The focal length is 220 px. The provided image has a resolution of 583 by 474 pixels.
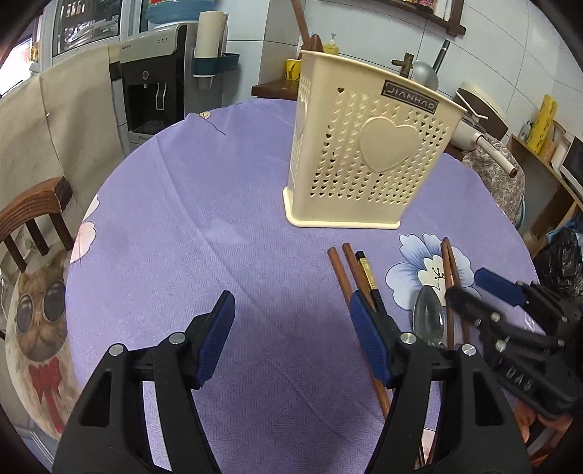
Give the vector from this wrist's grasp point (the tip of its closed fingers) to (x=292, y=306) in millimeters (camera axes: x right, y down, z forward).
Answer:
(0, 17, 31)

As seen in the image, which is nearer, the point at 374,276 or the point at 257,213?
the point at 374,276

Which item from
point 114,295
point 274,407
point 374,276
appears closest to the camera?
point 274,407

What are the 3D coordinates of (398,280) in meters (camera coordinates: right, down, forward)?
(0.099, 0.042, 0.190)

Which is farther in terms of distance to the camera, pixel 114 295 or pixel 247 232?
pixel 247 232

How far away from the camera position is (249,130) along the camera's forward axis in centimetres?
34.7

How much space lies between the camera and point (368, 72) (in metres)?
0.110

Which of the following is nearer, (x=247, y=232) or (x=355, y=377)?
(x=355, y=377)

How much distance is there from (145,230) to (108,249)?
0.045m

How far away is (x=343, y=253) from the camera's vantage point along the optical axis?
203mm

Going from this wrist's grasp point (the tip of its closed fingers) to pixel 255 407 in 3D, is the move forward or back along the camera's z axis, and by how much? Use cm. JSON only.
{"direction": "back", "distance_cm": 2.3}

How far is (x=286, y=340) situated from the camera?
0.142m

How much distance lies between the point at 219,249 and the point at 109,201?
167mm

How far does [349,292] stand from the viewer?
17.1 centimetres

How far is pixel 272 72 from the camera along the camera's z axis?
29.48 inches

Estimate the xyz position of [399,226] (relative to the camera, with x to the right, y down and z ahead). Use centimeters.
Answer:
(12.6, -1.1, 24.2)

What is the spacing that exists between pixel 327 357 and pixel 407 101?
191mm

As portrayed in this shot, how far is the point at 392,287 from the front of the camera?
0.184 m

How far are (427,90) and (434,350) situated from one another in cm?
16.4

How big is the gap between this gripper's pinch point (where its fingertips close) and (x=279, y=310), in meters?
0.034

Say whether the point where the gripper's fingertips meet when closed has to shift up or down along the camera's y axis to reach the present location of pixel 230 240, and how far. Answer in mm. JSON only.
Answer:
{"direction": "up", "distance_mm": 31}

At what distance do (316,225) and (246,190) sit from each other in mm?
87

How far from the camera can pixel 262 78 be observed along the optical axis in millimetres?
711

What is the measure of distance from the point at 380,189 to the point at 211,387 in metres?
0.208

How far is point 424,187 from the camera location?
31.9 centimetres

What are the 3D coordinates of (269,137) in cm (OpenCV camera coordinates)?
(-3.6, -15.9, 33.8)

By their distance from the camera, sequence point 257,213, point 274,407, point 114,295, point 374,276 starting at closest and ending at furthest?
point 274,407, point 114,295, point 374,276, point 257,213
